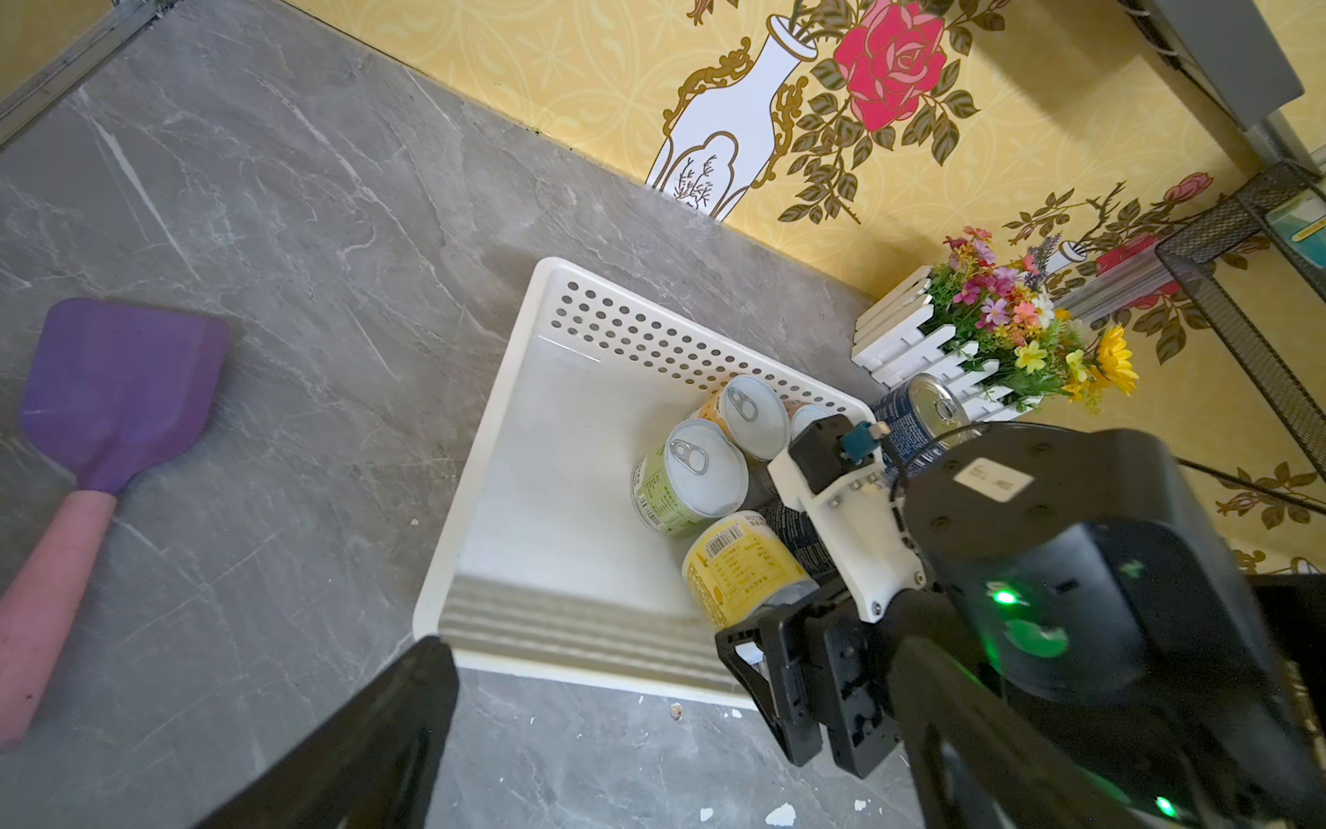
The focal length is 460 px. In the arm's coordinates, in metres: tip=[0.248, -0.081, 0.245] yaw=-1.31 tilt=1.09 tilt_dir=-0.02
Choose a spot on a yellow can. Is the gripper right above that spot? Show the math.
Yellow can: at (743, 574)
Going straight down, the gripper lands at: (478, 690)
Error right in the picture ≈ 0.145 m
Error up in the picture ≈ 0.063 m
Picture right, in the arm's axes = (cos(yaw), sin(yaw)) = (cos(-1.31), sin(-1.31)) = (0.258, -0.966)
Picture up, in the arm's axes = (-sin(yaw), cos(yaw)) = (0.966, 0.258)
Move = error right × picture right + error up × picture up = 0.145 × (0.258, -0.966) + 0.063 × (0.966, 0.258) = (0.098, -0.124) m
New position = tip + move = (0.248, -0.081) + (0.098, -0.124) = (0.346, -0.205) m
Length of the move = √(0.098² + (-0.124)²) = 0.158 m
Lined up (within 0.02 m)? 0.158 ≥ 0.02, so no
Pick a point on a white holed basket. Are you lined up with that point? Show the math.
White holed basket: at (554, 594)
Going straight down, the gripper lands at: (478, 690)
Error right in the picture ≈ 0.040 m
Error up in the picture ≈ 0.054 m
Picture right, in the arm's axes = (cos(yaw), sin(yaw)) = (cos(-1.31), sin(-1.31)) = (0.258, -0.966)
Picture up, in the arm's axes = (-sin(yaw), cos(yaw)) = (0.966, 0.258)
Move = error right × picture right + error up × picture up = 0.040 × (0.258, -0.966) + 0.054 × (0.966, 0.258) = (0.062, -0.025) m
New position = tip + move = (0.248, -0.081) + (0.062, -0.025) = (0.310, -0.106) m
Length of the move = √(0.062² + (-0.025)²) = 0.067 m
Lined up (within 0.02 m)? 0.067 ≥ 0.02, so no
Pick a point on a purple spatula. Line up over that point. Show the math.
Purple spatula: at (126, 364)
Going straight down, the gripper lands at: (478, 690)
Error right in the picture ≈ -0.220 m
Error up in the picture ≈ 0.146 m
Picture right, in the arm's axes = (cos(yaw), sin(yaw)) = (cos(-1.31), sin(-1.31)) = (0.258, -0.966)
Picture up, in the arm's axes = (-sin(yaw), cos(yaw)) = (0.966, 0.258)
Move = error right × picture right + error up × picture up = -0.220 × (0.258, -0.966) + 0.146 × (0.966, 0.258) = (0.084, 0.250) m
New position = tip + move = (0.248, -0.081) + (0.084, 0.250) = (0.332, 0.169) m
Length of the move = √(0.084² + 0.250²) = 0.264 m
Lined up before the move (within 0.02 m)? 0.264 ≥ 0.02, so no
